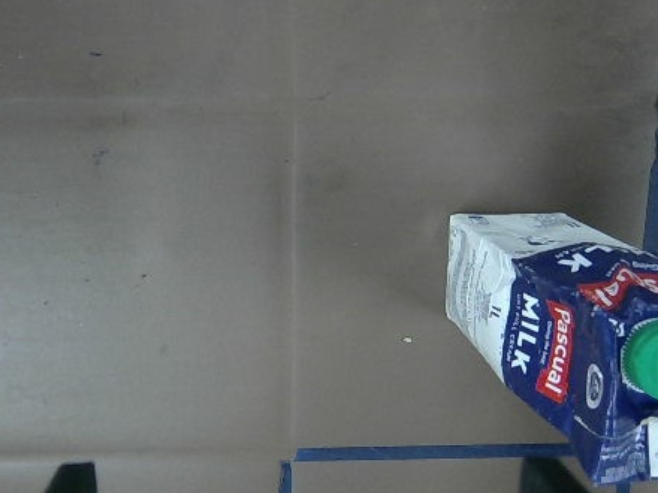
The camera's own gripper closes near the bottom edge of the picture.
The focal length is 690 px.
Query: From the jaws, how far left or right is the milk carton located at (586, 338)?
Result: right: 12.3 cm
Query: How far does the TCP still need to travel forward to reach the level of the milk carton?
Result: roughly 12.5 cm
